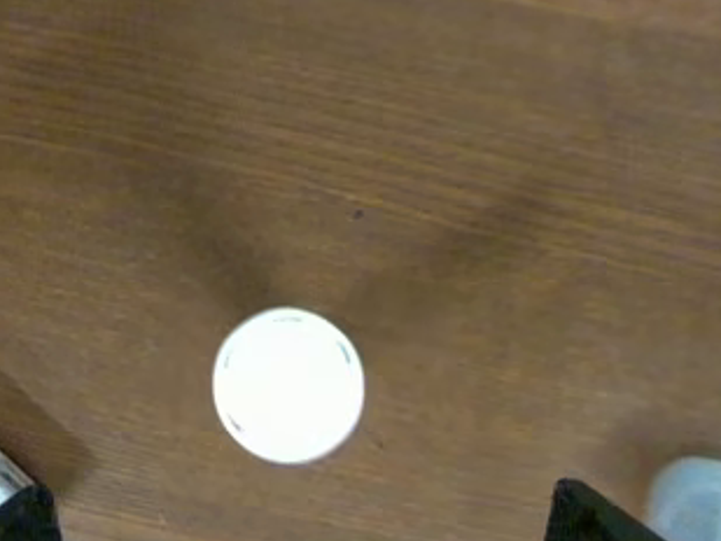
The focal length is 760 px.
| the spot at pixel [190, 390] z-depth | 30.9 centimetres. |
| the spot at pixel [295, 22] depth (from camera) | 33.1 centimetres. |
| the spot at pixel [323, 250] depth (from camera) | 31.8 centimetres. |
